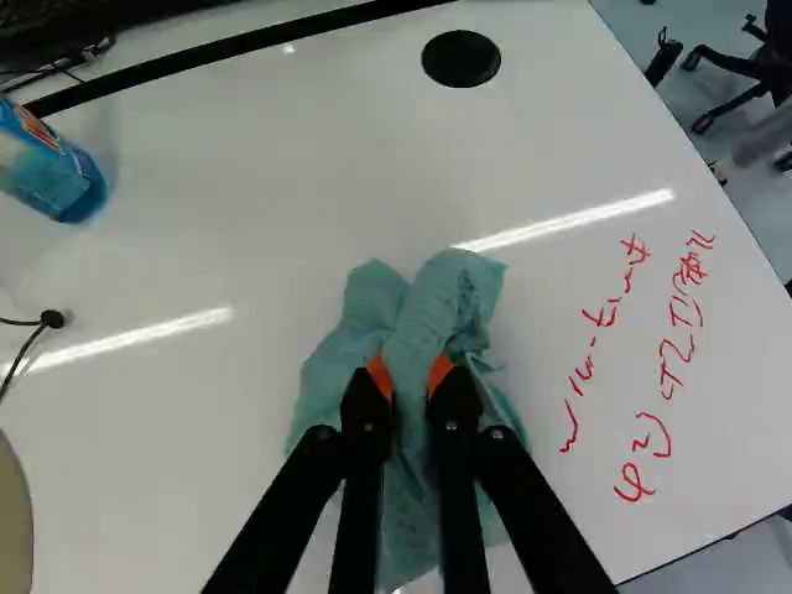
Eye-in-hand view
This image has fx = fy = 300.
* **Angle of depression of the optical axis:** 72°
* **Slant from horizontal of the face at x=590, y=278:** 0°
